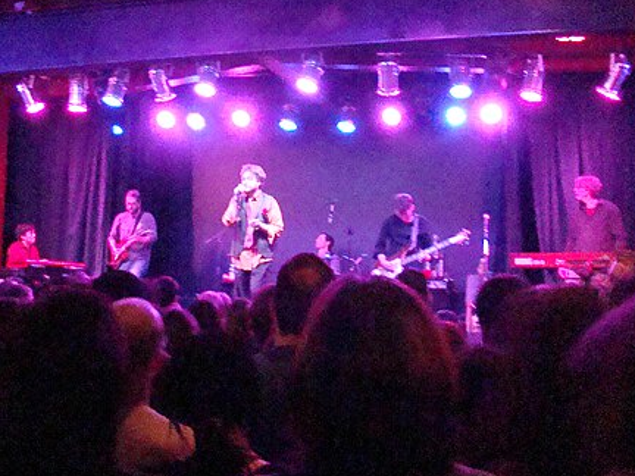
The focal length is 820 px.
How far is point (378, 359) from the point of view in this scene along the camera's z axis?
143 cm

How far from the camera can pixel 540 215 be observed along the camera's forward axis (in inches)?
420

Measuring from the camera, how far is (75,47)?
797 cm

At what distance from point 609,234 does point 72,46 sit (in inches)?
235

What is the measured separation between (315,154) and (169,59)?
4863 millimetres

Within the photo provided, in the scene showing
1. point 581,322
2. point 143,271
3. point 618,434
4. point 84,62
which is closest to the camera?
point 618,434

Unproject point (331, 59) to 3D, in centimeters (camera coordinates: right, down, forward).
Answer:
(16, -210, 966)

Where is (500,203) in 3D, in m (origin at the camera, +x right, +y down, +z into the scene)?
(2.48, -0.47, 11.31)

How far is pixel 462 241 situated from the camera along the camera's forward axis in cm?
1118

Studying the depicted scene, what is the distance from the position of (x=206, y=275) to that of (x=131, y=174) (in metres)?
1.94

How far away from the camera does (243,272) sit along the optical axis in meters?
10.4

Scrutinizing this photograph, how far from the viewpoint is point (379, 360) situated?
4.68 ft

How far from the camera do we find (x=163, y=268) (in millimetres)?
12557

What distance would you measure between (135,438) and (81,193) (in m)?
10.7

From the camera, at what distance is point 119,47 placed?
7.78m

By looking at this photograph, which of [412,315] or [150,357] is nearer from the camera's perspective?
[412,315]

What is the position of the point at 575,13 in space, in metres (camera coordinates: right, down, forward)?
(2.05, -1.79, 6.63)

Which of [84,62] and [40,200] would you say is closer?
[84,62]

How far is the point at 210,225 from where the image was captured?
12.7m

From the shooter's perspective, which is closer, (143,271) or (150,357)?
(150,357)

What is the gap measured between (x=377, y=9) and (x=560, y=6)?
1485mm

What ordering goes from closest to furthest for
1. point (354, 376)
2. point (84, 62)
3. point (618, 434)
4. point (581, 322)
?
point (618, 434) → point (354, 376) → point (581, 322) → point (84, 62)

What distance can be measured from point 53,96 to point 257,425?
10867 mm
